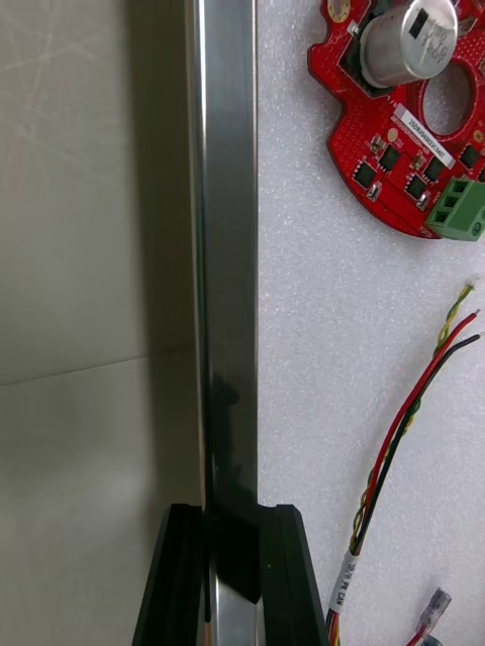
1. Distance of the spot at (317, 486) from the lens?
14.3 centimetres, roughly.
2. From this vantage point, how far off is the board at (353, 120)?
It's about 11.3 centimetres away.
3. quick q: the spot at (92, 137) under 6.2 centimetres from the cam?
No
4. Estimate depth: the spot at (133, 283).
Its depth is about 10.2 centimetres.
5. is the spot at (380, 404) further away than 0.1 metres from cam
Yes
